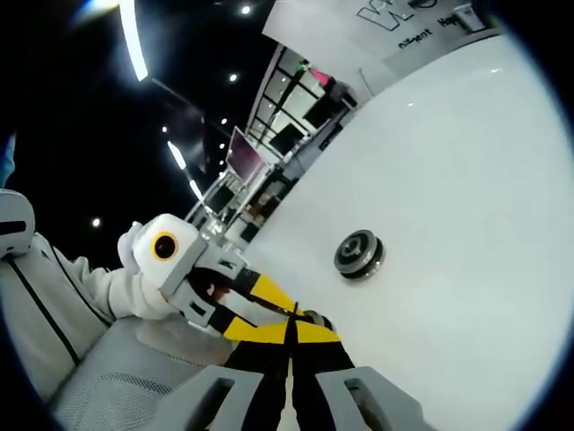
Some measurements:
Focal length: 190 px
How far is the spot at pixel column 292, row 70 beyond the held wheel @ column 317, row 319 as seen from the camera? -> roughly 245.0 centimetres
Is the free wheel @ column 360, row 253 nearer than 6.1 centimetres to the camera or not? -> no
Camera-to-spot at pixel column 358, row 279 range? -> roughly 14.7 centimetres
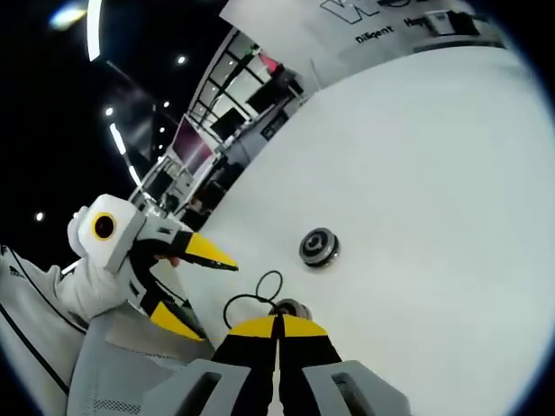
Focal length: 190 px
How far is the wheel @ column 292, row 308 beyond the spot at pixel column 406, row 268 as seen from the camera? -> roughly 2.9 centimetres
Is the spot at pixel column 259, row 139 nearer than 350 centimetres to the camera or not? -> yes
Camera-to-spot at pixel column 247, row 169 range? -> roughly 71.6 centimetres
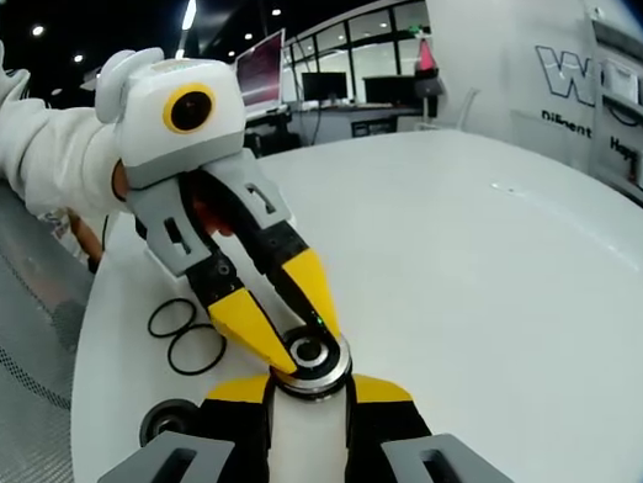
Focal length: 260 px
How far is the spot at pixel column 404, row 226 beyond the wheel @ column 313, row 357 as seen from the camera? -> roughly 14.4 centimetres
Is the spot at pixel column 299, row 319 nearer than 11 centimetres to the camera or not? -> no
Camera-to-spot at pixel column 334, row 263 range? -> roughly 22.0 centimetres
